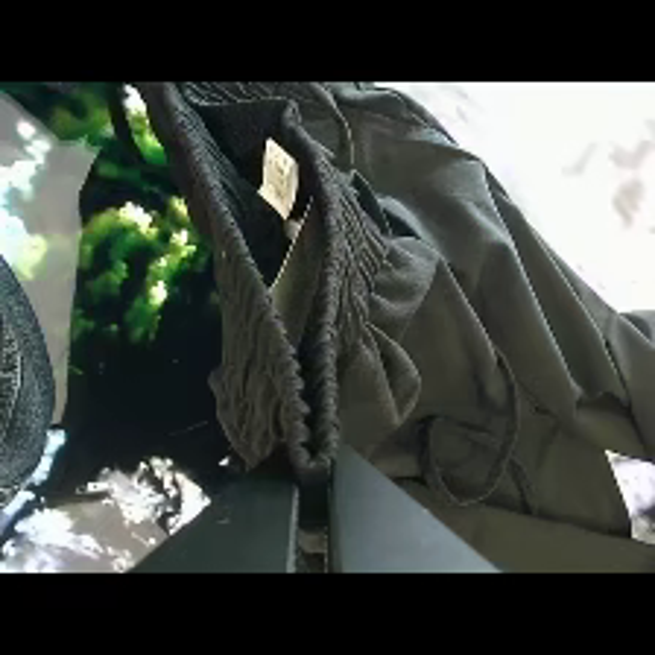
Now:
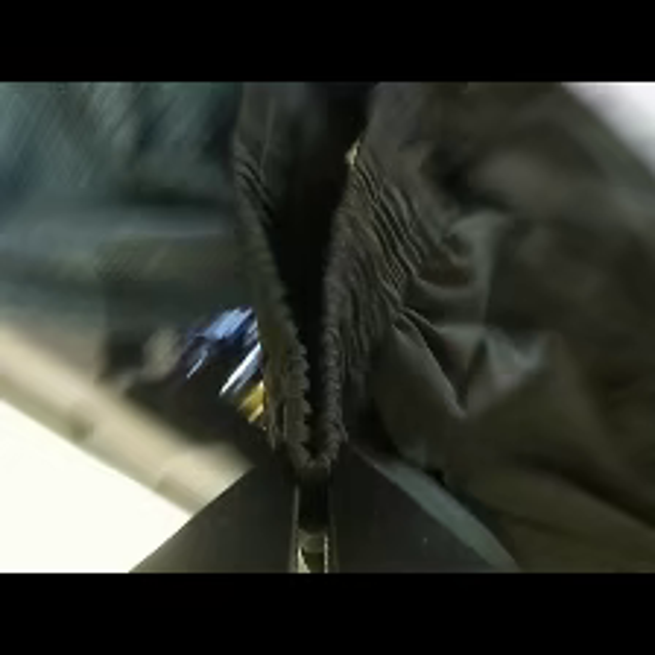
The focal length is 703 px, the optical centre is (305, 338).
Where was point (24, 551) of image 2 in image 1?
out of view
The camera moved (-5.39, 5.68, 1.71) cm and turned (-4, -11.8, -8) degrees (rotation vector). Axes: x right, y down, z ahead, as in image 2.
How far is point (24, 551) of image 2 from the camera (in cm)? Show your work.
Match in image 1: out of view, so can't triangulate
Estimated depth ≈ 31.3 cm
